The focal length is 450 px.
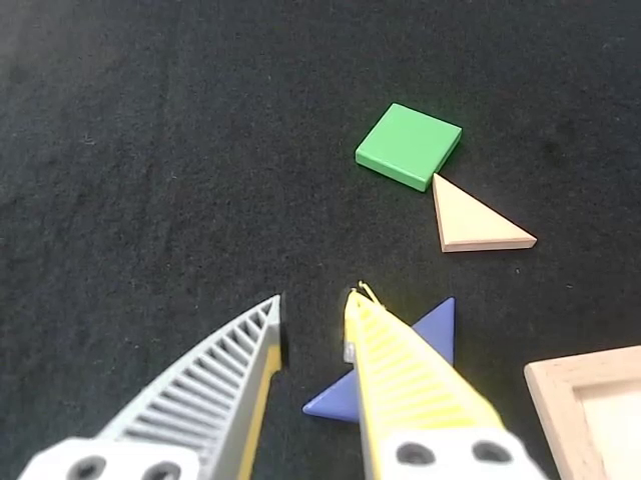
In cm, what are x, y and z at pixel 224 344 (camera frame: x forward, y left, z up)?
(10.7, 2.0, -2.6)

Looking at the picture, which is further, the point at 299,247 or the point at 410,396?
the point at 299,247

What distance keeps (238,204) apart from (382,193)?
6.4cm

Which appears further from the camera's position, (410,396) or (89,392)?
(89,392)

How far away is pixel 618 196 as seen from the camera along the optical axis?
187 mm

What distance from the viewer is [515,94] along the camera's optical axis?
220mm

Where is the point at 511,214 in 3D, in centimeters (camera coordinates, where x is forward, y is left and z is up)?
(18.8, -8.3, 0.8)

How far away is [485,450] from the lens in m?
0.075

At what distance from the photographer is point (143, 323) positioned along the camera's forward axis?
0.592ft

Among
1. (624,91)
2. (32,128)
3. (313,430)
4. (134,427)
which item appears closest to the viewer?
(134,427)

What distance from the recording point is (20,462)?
0.522 ft

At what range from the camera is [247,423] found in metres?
0.094

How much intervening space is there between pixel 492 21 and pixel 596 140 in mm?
91

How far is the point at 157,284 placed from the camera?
0.189 m

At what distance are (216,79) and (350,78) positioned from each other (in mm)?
72

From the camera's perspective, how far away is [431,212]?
19.2 centimetres

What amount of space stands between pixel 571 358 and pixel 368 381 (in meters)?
0.092

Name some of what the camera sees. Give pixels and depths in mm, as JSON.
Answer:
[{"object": "dark blue triangle", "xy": [433, 328], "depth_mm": 154}, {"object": "green square", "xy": [410, 147], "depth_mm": 201}]
